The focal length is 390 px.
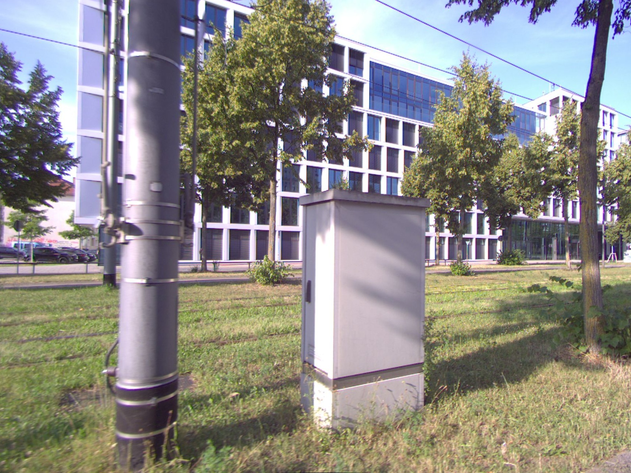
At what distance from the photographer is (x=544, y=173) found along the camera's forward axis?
75.5 ft

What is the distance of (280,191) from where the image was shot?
4007 centimetres

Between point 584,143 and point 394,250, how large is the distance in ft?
12.1

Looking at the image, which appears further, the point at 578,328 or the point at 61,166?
the point at 61,166

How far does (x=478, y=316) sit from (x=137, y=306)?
7.41 meters

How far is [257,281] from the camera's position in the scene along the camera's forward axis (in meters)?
13.9

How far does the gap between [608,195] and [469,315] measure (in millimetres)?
29250

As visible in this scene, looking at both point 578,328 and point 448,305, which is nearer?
point 578,328

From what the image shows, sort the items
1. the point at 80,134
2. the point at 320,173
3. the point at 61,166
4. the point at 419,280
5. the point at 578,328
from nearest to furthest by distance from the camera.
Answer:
the point at 419,280 → the point at 578,328 → the point at 61,166 → the point at 80,134 → the point at 320,173

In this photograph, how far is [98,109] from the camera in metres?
2.30

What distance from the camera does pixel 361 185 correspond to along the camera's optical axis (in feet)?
148

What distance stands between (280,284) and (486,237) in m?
49.9

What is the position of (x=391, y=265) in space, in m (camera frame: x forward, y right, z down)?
(3.06, 0.61, 0.22)

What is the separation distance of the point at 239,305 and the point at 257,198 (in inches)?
595

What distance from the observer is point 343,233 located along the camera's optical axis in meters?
2.83

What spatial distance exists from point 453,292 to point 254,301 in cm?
575

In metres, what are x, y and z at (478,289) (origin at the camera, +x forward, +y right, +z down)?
(12.08, 5.16, 1.60)

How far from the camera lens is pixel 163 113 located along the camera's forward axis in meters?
2.35

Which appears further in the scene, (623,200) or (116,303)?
(623,200)

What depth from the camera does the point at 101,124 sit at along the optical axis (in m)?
2.31

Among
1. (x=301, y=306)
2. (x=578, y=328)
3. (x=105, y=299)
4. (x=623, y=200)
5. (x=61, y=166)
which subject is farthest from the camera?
(x=623, y=200)

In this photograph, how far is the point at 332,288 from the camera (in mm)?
2777

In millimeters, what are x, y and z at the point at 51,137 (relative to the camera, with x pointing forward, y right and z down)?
(20504, -13601, -4921)
